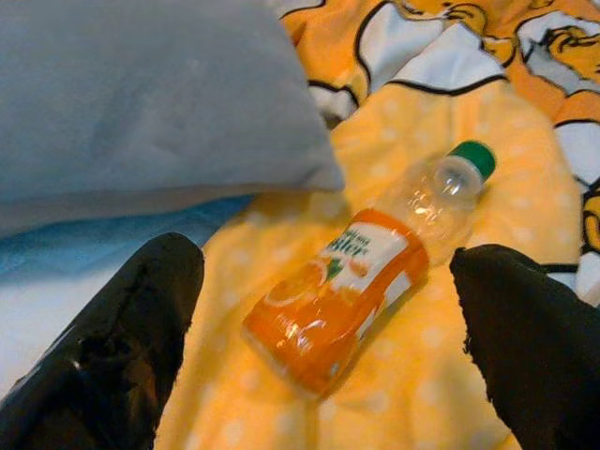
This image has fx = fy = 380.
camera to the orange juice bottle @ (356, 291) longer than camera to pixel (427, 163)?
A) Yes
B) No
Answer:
B) No
